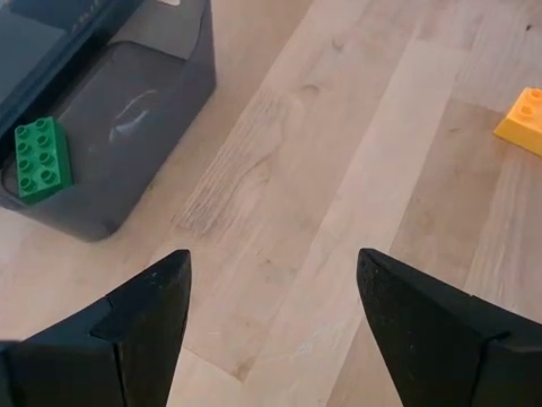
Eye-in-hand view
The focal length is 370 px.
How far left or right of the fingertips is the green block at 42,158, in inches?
Left: 6in.

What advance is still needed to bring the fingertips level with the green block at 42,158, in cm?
16cm.

